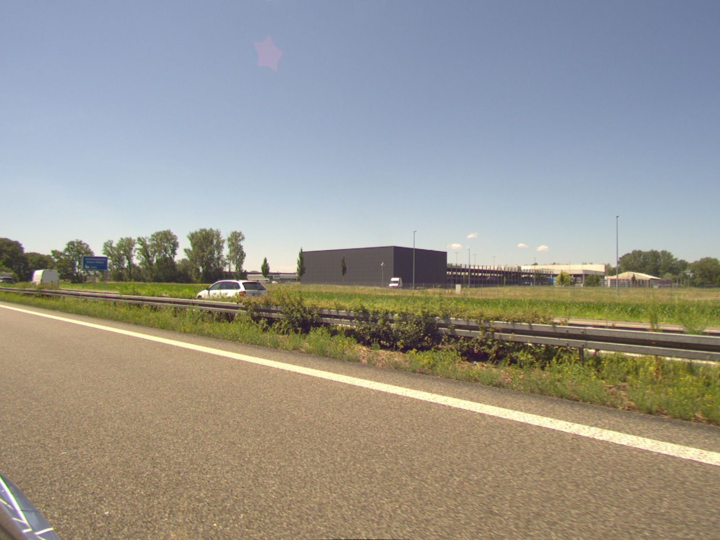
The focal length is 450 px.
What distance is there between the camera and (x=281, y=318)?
11.5 meters

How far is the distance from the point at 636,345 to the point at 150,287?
16.7 m

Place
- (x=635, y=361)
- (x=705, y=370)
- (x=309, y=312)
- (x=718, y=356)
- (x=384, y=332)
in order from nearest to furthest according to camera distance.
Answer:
(x=718, y=356) < (x=705, y=370) < (x=635, y=361) < (x=384, y=332) < (x=309, y=312)

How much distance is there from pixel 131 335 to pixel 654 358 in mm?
11385

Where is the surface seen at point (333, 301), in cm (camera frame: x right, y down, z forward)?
(-67, 77, 1114)

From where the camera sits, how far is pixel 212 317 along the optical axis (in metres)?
14.2

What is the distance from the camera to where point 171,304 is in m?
15.7

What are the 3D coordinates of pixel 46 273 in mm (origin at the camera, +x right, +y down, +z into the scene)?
(-39444, 447, 56848)

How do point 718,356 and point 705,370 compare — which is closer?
point 718,356

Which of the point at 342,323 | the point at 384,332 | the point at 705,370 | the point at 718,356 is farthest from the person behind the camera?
the point at 342,323

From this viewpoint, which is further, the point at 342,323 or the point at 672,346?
the point at 342,323

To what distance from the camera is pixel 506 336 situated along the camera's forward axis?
291 inches

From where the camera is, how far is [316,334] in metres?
11.6

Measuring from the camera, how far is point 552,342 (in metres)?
6.84

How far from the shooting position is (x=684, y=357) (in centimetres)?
585

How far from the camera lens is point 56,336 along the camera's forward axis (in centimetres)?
1150

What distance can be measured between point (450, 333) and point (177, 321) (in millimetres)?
10440

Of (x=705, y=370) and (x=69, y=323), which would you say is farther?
(x=69, y=323)

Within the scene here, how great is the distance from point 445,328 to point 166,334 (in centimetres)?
743

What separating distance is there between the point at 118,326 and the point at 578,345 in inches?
501

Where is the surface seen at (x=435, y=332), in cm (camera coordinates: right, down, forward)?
(141, 113, 832)

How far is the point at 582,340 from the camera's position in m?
6.63

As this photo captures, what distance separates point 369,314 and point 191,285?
7857mm
